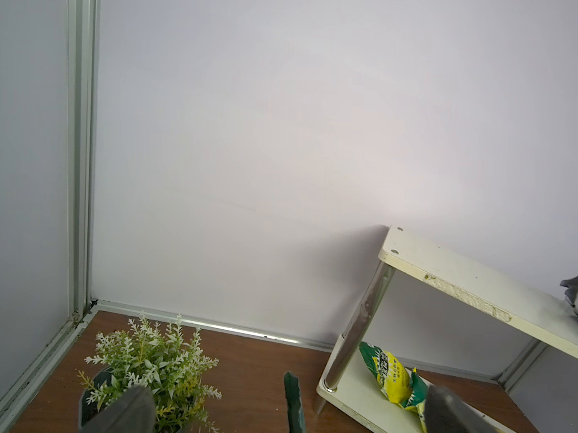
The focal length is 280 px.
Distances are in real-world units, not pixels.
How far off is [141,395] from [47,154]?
0.487 meters

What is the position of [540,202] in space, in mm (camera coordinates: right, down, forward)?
(544, -27, 619)

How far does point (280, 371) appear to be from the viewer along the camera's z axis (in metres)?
0.592

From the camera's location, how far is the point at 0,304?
15.01 inches

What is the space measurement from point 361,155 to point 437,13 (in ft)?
0.794

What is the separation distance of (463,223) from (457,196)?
0.063 m

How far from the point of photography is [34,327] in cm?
46.0

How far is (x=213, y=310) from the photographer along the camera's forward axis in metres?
0.657

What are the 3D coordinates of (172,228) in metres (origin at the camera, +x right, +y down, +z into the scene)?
(-0.242, 0.025, 0.581)

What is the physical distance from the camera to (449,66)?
515 mm

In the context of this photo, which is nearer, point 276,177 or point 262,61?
point 262,61

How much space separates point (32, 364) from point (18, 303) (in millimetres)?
132

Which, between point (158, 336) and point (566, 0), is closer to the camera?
point (158, 336)

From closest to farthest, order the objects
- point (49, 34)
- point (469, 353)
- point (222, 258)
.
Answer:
point (49, 34), point (222, 258), point (469, 353)

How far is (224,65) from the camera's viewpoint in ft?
1.601

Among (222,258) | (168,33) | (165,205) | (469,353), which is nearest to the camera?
(168,33)

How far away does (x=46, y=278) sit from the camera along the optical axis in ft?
1.555

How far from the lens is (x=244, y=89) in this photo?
502 millimetres

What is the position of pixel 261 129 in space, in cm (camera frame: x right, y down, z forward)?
(-5.1, -14.9, 52.7)

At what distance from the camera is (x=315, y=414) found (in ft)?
1.734

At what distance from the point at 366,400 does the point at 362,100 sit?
0.525 meters

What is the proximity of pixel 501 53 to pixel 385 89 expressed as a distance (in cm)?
20.8
